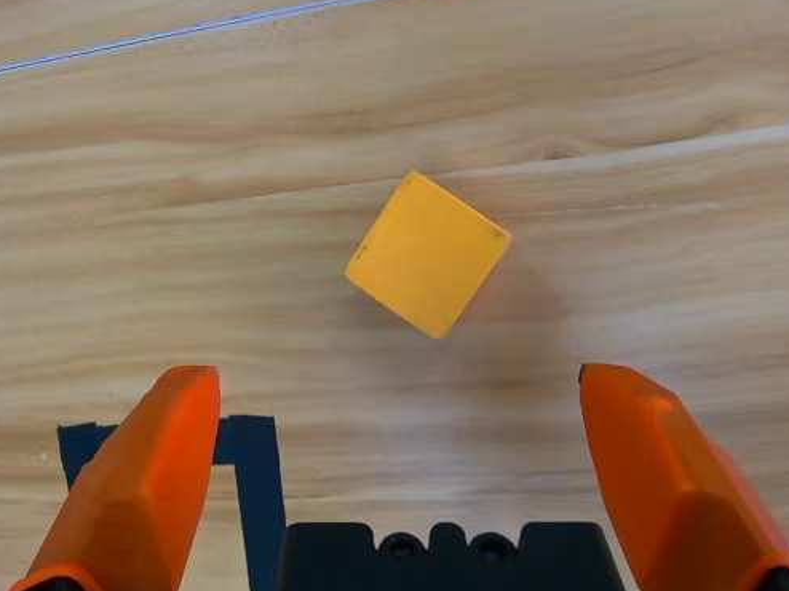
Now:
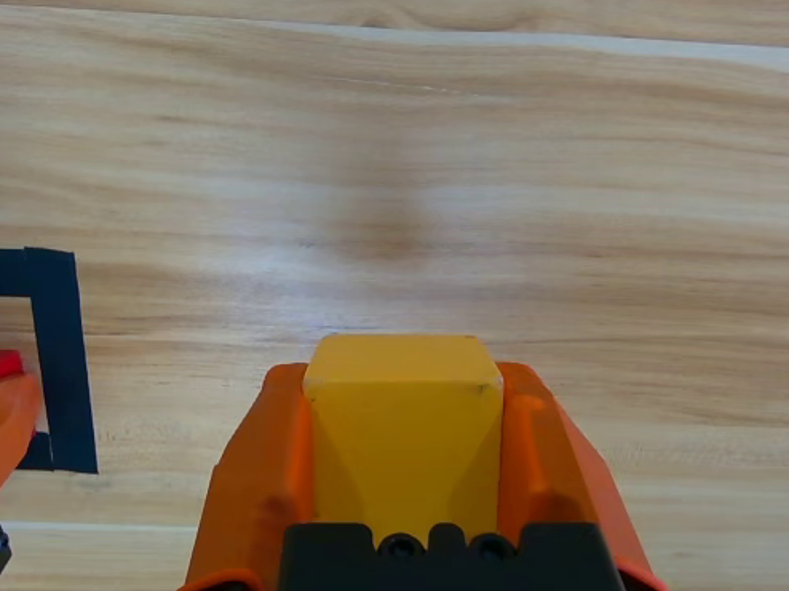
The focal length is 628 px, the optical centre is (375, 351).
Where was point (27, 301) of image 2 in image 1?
[231, 468]
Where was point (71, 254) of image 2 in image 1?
[271, 419]
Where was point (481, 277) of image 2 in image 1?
[713, 401]
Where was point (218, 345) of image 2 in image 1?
[418, 502]
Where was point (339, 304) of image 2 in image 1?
[547, 447]
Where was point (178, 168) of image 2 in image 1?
[369, 323]
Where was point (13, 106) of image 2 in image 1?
[221, 286]
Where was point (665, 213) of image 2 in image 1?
out of view
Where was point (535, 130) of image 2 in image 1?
[753, 231]
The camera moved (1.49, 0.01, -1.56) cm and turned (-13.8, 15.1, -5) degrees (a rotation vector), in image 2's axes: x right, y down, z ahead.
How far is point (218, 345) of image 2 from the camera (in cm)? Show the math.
Same point in image 1: (418, 502)
Lens distortion: small
Without the rotation = (418, 502) rotated by (13.8, -15.1, 5) degrees = (245, 344)
Shift in x = 245 − 218 = 27 px
Pixels from centre = 245 − 375 = -130 px
Depth = (focal length × move right − pixels from centre × move ahead) ÷ shift = (628 × 1.49 − (-130) × (-1.56)) ÷ 27 = (935.72 − 202.8) ÷ 27 = 732.92 ÷ 27 = 27.1 cm
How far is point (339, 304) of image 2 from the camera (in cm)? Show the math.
Same point in image 1: (547, 447)
Lens distortion: small
Without the rotation = (547, 447) rotated by (13.8, -15.1, 5) degrees = (374, 300)
Shift in x = 374 − 339 = 35 px
Pixels from centre = 374 − 375 = -1 px
Depth = (focal length × move right − pixels from centre × move ahead) ÷ shift = (628 × 1.49 − (-1) × (-1.56)) ÷ 35 = (935.72 − 1.56) ÷ 35 = 934.16 ÷ 35 = 26.7 cm
